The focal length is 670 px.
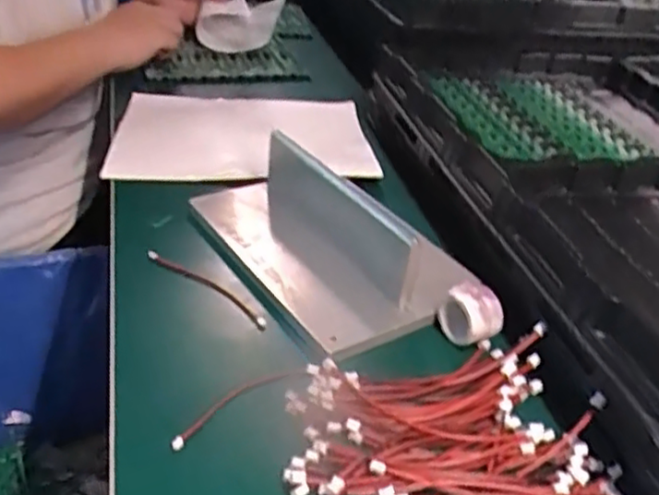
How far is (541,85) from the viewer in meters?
0.695

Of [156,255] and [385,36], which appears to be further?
[385,36]

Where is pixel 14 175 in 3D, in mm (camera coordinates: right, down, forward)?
(-350, -80, 744)

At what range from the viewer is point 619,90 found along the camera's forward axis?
0.728 m

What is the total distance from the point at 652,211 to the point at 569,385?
0.640 feet

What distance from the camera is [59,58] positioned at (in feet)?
2.075

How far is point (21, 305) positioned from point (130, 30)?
1.005ft

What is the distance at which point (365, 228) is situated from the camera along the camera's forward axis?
469 millimetres

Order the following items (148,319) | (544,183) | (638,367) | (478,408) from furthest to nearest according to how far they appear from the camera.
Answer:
(544,183), (148,319), (478,408), (638,367)

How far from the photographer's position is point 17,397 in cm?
75.4

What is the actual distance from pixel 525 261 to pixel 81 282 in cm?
47.6

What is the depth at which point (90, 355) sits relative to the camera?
2.429ft

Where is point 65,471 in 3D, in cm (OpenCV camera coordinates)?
(-30.1, 25.5, 76.4)

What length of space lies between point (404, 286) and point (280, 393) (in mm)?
110

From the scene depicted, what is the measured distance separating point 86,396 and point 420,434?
20.95 inches

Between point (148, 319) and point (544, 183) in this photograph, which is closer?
point (148, 319)

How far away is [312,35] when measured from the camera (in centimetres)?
93.5

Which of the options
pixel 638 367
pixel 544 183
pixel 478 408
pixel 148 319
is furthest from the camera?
pixel 544 183

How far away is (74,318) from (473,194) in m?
0.454

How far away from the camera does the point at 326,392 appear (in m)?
0.371

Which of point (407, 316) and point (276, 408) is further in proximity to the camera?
point (407, 316)

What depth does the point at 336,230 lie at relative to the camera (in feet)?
1.591

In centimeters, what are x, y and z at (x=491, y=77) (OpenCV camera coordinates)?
(16.9, -17.8, 70.1)
